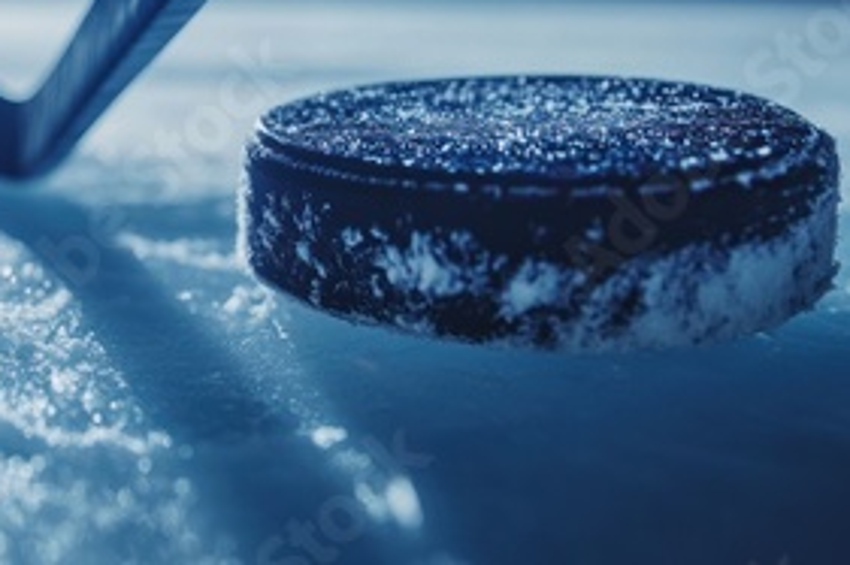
distance from camera to the black hockey puck at (542,209) in m? Answer in JSON. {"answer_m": 0.224}
Need to know how long the black hockey puck at (542,209) is before moving on. Answer in m. Answer in JSON. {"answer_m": 0.076}
